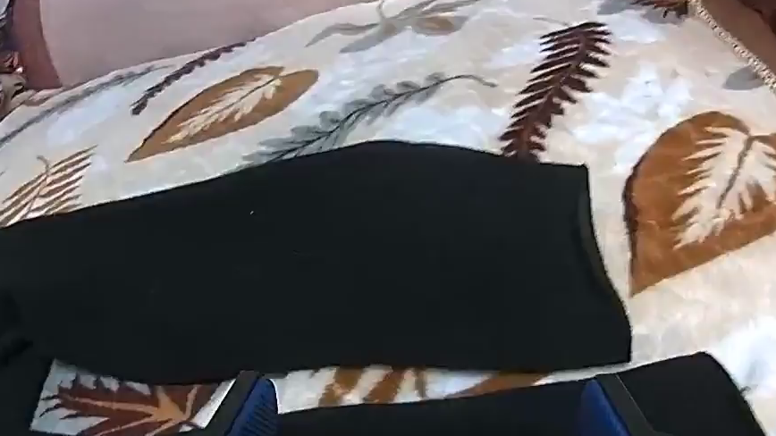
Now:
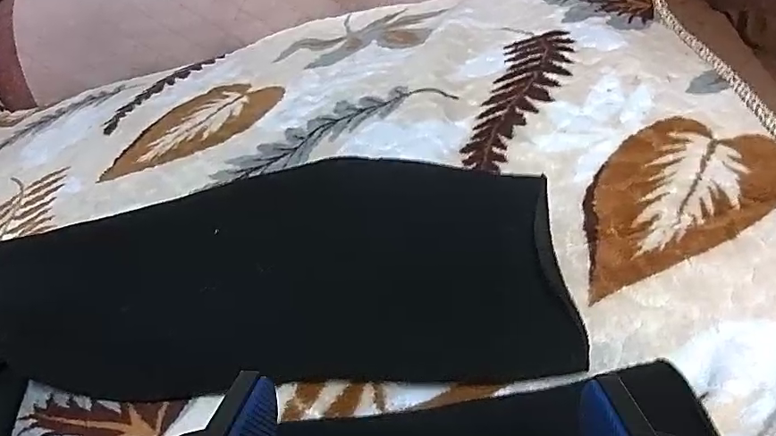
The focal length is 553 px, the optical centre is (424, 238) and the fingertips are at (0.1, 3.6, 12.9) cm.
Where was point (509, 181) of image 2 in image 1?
[550, 170]
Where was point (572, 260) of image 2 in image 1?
[613, 250]
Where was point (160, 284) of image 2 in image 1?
[194, 263]
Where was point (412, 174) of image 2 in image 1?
[451, 160]
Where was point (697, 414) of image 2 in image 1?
[738, 407]
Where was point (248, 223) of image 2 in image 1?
[282, 207]
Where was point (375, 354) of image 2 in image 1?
[410, 343]
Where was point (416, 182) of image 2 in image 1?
[454, 168]
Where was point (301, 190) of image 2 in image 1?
[336, 174]
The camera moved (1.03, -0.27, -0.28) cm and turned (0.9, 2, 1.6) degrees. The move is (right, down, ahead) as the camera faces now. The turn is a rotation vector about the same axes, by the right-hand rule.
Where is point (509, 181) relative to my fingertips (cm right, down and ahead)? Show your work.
In image 1: (550, 170)
Lens distortion: too large to triangulate
Depth by eye ≈ 27.3 cm
Right of the camera = (x - centre x) × depth / focal length = (509 - 424) × 27.3 / 553 = 4.2 cm
Down from the camera = (y - centre y) × depth / focal length = (181 - 238) × 27.3 / 553 = -2.8 cm
From the fingertips = (right, down, depth) - fingertips = (4.2, -2.8, 27.3) - (0.1, 3.6, 12.9) = (4.1, -6.4, 14.4) cm
If I closed now, would that point be between the fingertips? no
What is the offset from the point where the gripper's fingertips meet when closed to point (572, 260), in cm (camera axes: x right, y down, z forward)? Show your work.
In image 1: (613, 250)
Lens distortion: too large to triangulate
Depth by eye ≈ 25.6 cm
Right of the camera ≈ 7.0 cm
Down from the camera ≈ 1.1 cm
From the fingertips = (right, down, depth) - fingertips = (7.0, 1.1, 25.6) - (0.1, 3.6, 12.9) = (6.9, -2.5, 12.7) cm
If I closed now, would that point be between the fingertips? no
